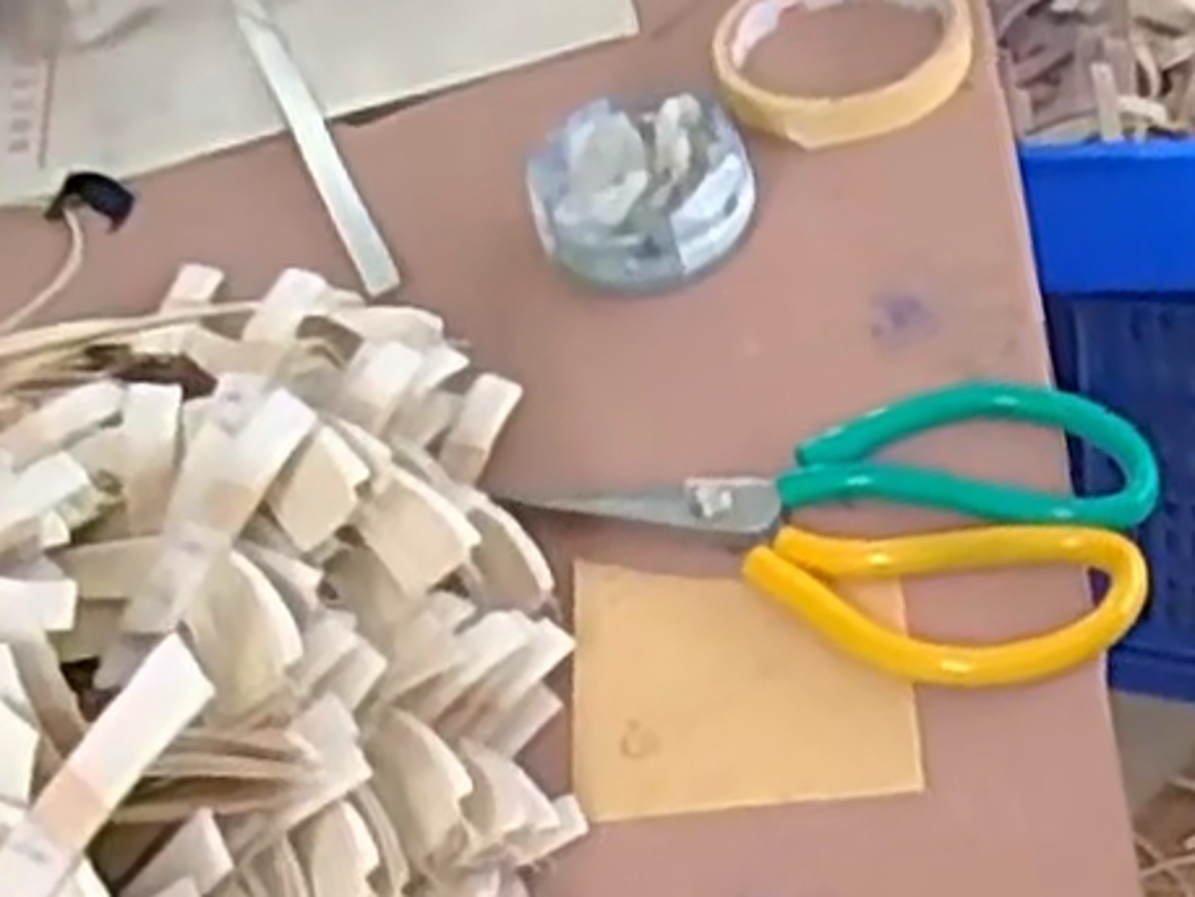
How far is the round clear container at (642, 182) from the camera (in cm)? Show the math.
Edges: (527, 193), (759, 193)
Real size ≈ 7.5 cm
Size in the image = 759 - 527 = 232 px
Focal length ≈ 1890 px
Depth = focal length · real size / size in the image = 1890 · 7.5 / 232 = 61.1 cm
